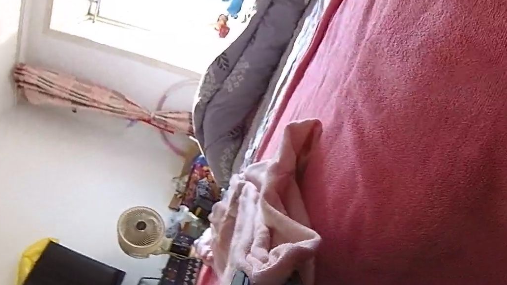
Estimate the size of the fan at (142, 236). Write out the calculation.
True size: about 27.3 cm
Edge pixels: (134, 206), (148, 257)
Size in pixels = sqrt((148 - 134)^2 + (257 - 206)^2) = 53 px
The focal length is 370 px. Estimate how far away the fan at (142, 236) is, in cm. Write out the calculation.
Depth = focal length * true size / size in pixels = 370 * 27.3 / 53 = 190.6 cm
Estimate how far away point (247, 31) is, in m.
1.052
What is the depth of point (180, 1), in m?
2.966
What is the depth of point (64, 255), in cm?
182.2
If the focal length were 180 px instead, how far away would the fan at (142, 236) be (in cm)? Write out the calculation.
Depth = focal length * true size / size in pixels = 180 * 27.3 / 53 = 92.7 cm
